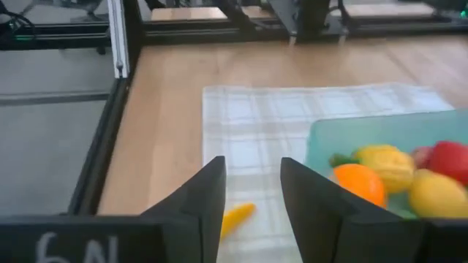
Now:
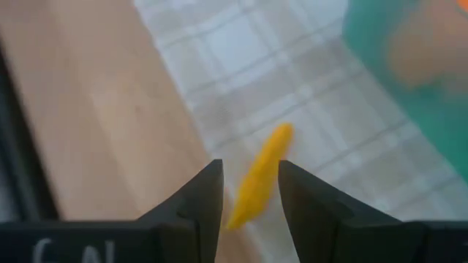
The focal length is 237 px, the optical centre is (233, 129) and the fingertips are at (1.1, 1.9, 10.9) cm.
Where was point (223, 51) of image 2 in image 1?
[236, 154]
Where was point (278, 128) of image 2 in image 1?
[247, 204]
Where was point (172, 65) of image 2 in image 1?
[206, 149]
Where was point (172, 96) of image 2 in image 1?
[197, 164]
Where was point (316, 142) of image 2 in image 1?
[265, 222]
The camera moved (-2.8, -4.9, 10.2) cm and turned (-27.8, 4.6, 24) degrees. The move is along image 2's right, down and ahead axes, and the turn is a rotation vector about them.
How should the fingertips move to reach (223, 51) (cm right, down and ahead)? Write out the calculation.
Same point in image 1: (236, 154)
Lens distortion: small
Corrected for the turn = (236, 154) rotated by (27.8, -4.6, -24) degrees = (202, 38)
Disparity in x = 202 - 223 = -21 px
Pixels from centre = 202 - 233 = -31 px
Depth = (focal length · move right - pixels from centre · move ahead) / disparity = (237 · (-2.8) - (-31) · 10.2) / (-21) = (-663.6 - (-316.2)) / (-21) = -347.4 / (-21) = 16.5 cm
Right of the camera = (x - centre x) · depth / focal length = (223 - 233) · 16.5 / 237 = -0.7 cm
Down from the camera = (y - centre y) · depth / focal length = (51 - 129) · 16.5 / 237 = -5.4 cm
Offset = (right, down, depth) - fingertips = (-0.7, -5.4, 16.5) - (1.1, 1.9, 10.9) = (-1.8, -7.3, 5.6) cm
Between the fingers? no
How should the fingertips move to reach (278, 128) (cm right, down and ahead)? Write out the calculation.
Same point in image 1: (247, 204)
Lens distortion: small
Corrected for the turn = (247, 204) rotated by (27.8, -4.6, -24) degrees = (233, 82)
Disparity in y = 82 - 128 = -46 px
Pixels from centre = 82 - 129 = -47 px
Depth = (focal length · move down - pixels from centre · move ahead) / disparity = (237 · (-4.9) - (-47) · 10.2) / (-46) = (-1161.3 - (-479.4)) / (-46) = -681.9 / (-46) = 14.8 cm
Right of the camera = (x - centre x) · depth / focal length = (278 - 233) · 14.8 / 237 = 2.8 cm
Down from the camera = (y - centre y) · depth / focal length = (128 - 129) · 14.8 / 237 = -0.1 cm
Offset = (right, down, depth) - fingertips = (2.8, -0.1, 14.8) - (1.1, 1.9, 10.9) = (1.7, -2.0, 3.9) cm
Between the fingers? no
